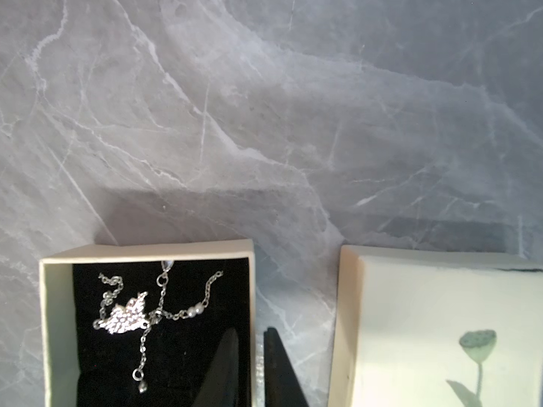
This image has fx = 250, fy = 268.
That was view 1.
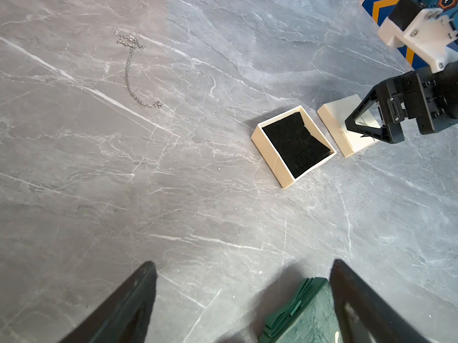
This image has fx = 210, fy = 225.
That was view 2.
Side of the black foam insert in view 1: left.
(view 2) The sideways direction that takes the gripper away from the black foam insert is left.
